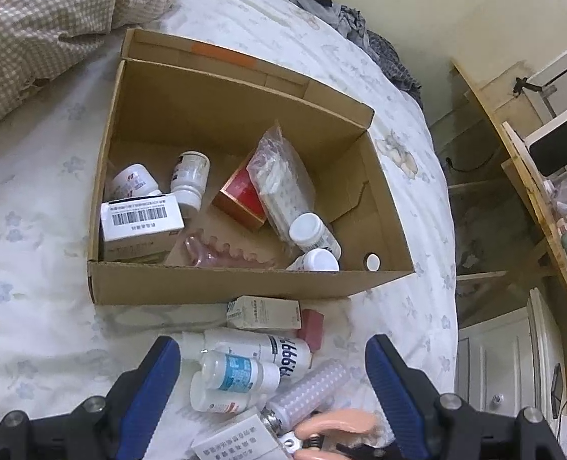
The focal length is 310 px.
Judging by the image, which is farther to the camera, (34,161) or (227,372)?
(34,161)

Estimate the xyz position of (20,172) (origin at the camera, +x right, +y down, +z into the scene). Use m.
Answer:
(-0.243, -0.060, 0.209)

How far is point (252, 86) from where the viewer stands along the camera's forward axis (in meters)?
0.27

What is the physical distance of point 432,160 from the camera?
68.8 centimetres

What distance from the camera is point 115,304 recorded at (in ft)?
0.70

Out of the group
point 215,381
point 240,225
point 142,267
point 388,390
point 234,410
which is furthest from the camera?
point 240,225

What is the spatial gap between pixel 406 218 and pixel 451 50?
0.86m

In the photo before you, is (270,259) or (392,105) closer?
(270,259)

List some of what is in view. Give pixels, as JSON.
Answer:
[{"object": "brown cardboard box", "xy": [251, 288]}]

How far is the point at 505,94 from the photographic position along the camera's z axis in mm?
919

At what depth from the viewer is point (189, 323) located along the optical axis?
0.799 ft

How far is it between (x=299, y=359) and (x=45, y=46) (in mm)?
357

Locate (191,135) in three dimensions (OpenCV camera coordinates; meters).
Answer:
(-0.096, -0.101, 0.310)

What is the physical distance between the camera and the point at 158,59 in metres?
0.35

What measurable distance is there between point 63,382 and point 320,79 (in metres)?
0.64

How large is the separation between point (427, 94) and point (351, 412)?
1189 mm

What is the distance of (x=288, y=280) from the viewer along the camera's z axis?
8.78 inches

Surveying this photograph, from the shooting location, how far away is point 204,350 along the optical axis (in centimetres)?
21.8
